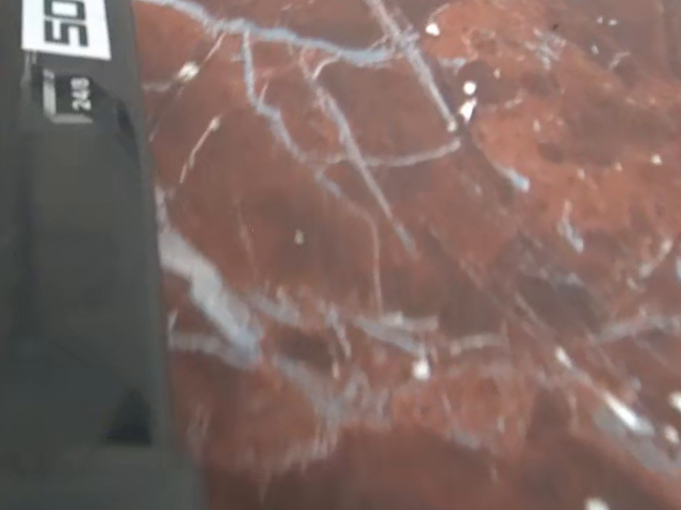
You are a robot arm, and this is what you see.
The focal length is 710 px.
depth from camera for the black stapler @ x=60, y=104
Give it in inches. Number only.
3.5
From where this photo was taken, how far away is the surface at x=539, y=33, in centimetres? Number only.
18.7
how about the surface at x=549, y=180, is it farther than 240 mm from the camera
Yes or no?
No
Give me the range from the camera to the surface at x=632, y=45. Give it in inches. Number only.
7.6
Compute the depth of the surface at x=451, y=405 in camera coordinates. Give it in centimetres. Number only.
14.3
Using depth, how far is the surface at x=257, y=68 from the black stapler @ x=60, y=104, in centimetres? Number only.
7.3
